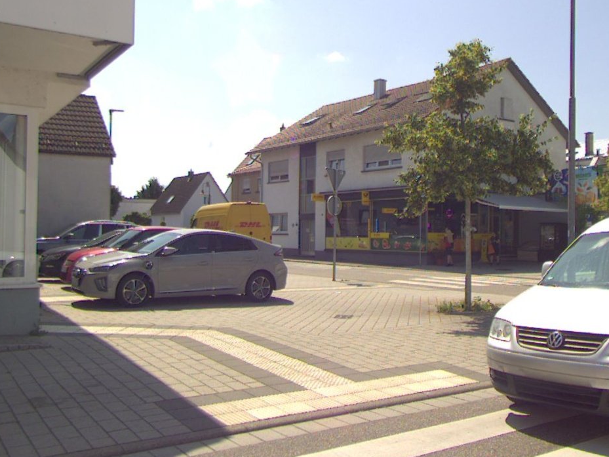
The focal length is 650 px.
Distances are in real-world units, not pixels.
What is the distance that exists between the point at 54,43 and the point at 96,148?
14873mm

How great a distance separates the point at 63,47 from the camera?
7850 mm

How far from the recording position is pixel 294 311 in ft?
38.0

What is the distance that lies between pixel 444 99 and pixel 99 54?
6.76 m

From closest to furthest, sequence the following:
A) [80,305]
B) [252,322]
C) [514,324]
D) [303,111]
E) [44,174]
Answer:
1. [514,324]
2. [252,322]
3. [80,305]
4. [44,174]
5. [303,111]

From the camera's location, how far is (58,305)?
455 inches

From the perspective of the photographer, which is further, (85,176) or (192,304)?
(85,176)

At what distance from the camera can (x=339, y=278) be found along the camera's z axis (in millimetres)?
19658

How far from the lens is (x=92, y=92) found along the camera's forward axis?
24.7 metres

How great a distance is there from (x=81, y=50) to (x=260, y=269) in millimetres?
6685

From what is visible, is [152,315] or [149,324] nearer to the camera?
[149,324]

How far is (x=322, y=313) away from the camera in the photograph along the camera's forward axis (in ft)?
36.6

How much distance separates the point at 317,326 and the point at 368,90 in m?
34.6

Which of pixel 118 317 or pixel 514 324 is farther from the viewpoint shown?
pixel 118 317

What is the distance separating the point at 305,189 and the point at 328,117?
4.41 metres

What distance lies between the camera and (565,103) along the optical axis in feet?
35.8

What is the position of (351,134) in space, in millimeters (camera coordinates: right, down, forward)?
(2572, -4949, 35258)

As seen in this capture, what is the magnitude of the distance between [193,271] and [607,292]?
8.89 m

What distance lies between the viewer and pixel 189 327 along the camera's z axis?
365 inches

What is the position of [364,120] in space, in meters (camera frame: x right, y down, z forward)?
(3.16, -5.49, 33.99)

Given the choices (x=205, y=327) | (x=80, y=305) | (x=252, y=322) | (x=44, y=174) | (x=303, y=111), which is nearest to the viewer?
(x=205, y=327)

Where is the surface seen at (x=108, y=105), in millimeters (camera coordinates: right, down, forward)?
(-8466, -5106, 27932)

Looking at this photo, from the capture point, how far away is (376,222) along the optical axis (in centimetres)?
3945
